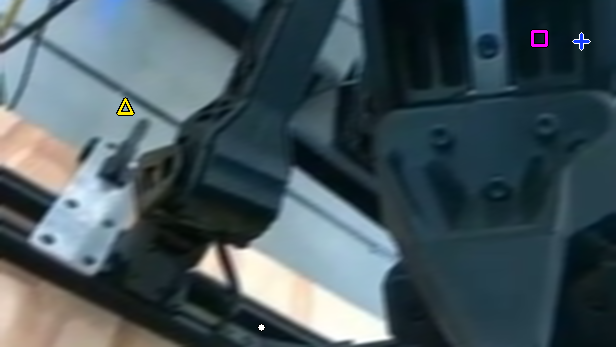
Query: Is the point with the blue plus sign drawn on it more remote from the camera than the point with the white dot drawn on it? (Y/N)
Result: N
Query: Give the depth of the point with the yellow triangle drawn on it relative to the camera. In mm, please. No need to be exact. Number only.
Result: 2707
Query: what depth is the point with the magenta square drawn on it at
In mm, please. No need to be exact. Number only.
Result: 168
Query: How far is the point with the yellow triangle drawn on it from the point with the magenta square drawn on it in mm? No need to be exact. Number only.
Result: 2652
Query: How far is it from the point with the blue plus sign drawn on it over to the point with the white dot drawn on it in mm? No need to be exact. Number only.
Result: 453
